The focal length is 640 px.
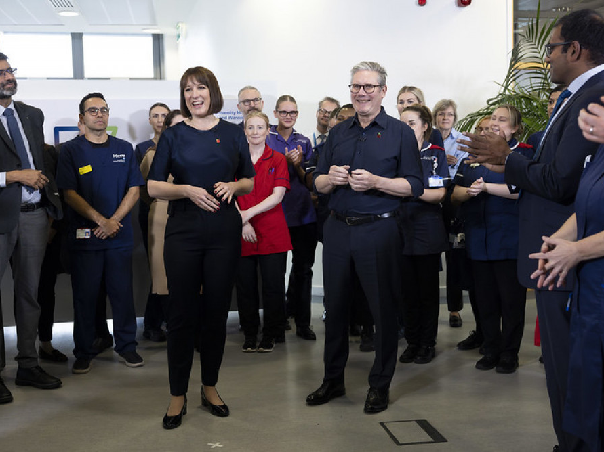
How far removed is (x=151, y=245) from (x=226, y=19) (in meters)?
4.60

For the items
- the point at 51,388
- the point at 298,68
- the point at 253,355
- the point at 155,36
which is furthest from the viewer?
the point at 155,36

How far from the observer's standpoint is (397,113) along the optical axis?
21.0 feet

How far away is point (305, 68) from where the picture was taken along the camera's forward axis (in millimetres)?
6623

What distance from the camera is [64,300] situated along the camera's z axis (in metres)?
4.95

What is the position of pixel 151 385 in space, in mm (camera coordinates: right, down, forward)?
(-881, 934, 3754)

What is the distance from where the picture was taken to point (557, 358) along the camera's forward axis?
87.7 inches

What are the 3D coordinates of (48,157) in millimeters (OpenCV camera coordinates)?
(-1649, -443, 4158)

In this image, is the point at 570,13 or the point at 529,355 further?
the point at 529,355

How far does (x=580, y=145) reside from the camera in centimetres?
211

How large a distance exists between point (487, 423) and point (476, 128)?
2195 millimetres

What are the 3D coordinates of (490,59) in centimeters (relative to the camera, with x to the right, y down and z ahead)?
(193, -171, 665)

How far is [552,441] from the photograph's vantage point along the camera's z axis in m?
2.87

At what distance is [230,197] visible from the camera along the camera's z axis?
304 centimetres

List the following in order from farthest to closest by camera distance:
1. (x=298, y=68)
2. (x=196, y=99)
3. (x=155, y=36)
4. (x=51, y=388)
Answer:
(x=155, y=36) > (x=298, y=68) > (x=51, y=388) > (x=196, y=99)

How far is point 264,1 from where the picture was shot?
23.3ft

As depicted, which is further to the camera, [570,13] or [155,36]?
[155,36]

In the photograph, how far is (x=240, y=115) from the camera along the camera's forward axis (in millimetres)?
5475

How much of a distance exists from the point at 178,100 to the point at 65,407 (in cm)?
279

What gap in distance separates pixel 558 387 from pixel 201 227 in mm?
1646

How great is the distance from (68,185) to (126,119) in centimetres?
129

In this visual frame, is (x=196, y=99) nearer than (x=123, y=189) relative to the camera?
Yes

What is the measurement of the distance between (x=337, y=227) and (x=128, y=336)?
1.76 m
